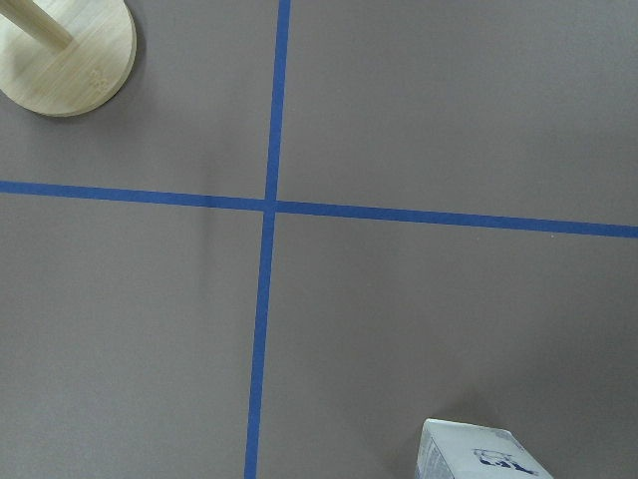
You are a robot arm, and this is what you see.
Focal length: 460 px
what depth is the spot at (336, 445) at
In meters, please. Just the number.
0.394

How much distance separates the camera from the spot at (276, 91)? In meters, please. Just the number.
0.399

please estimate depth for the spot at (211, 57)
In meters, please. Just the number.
0.400

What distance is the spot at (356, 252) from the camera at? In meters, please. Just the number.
0.396

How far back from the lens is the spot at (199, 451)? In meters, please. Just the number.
0.395

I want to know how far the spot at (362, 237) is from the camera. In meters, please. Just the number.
0.396

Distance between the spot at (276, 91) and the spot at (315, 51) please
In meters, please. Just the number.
0.048

